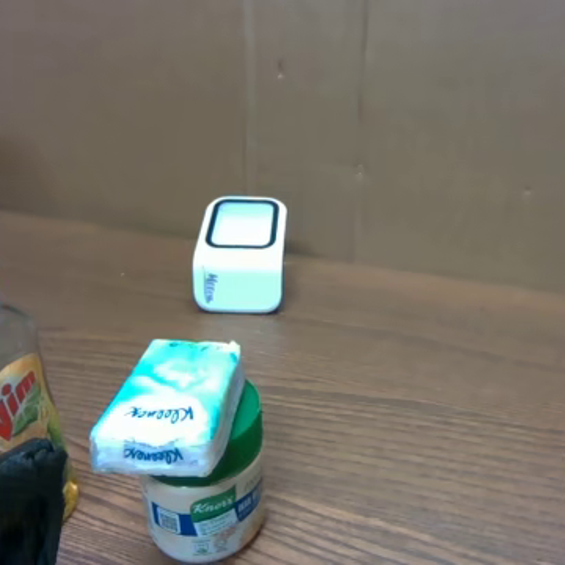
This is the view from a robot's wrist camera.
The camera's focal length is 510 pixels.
the tilted packet forward distance from tips along the gripper's pointing direction (cm): 10.3
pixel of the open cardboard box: No open cardboard box in this image
